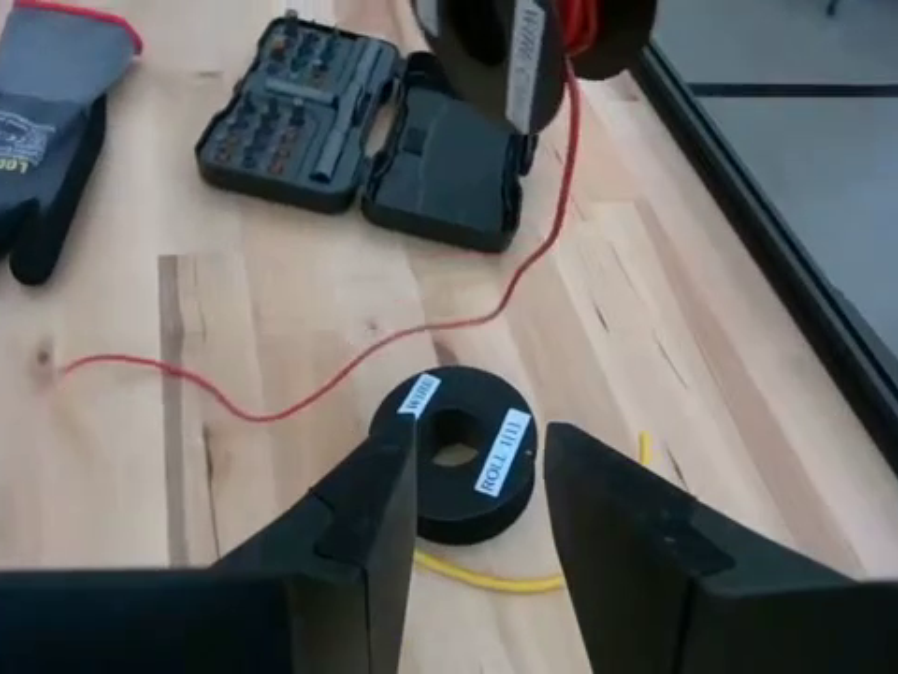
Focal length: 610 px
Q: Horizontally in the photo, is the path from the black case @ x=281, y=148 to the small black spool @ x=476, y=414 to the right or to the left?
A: Right.
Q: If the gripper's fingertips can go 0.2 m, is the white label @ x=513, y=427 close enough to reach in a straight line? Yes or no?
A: Yes.
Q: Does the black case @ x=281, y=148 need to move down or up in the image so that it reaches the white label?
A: Down.
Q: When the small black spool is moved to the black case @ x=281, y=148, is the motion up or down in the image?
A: Up.
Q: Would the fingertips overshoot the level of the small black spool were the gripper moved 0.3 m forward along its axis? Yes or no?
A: Yes.
